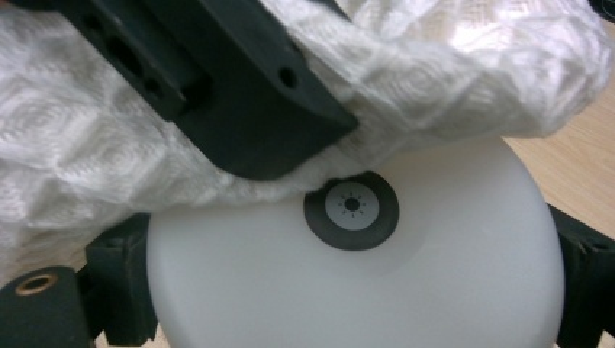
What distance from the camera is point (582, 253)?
0.064 meters

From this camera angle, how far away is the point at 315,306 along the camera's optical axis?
0.190 feet

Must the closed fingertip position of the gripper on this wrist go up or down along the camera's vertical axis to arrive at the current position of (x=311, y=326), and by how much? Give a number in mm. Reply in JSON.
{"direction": "down", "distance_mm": 21}

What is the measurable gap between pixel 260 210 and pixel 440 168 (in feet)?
0.128

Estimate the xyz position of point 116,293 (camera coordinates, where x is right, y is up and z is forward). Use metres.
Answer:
(-0.038, -0.024, 0.062)

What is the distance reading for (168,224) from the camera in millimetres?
64

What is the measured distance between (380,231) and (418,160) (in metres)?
0.018

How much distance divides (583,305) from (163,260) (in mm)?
85

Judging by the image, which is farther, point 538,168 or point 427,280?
point 538,168

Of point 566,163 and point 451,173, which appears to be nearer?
point 451,173

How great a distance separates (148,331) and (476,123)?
78 mm

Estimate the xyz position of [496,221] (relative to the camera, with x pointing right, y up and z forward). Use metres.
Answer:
(0.039, -0.010, 0.064)

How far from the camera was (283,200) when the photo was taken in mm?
64

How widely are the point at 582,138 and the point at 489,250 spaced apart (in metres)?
0.235

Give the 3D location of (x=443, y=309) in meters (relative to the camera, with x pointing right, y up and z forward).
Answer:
(0.025, -0.025, 0.058)

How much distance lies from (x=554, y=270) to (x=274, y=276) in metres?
0.055

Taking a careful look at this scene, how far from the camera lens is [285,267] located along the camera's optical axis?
6.0 centimetres

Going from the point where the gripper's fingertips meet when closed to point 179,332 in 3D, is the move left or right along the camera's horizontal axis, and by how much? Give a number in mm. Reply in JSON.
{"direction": "left", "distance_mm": 32}

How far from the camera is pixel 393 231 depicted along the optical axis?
6.4 centimetres

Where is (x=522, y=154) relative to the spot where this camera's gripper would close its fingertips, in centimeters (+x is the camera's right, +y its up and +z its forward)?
(14.2, 2.0, 10.6)

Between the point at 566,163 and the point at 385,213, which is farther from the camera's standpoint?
the point at 566,163

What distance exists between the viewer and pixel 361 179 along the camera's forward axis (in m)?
0.066

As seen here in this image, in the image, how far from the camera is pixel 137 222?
66 mm

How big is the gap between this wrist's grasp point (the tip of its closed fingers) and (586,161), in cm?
21.1

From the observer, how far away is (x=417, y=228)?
0.210 feet
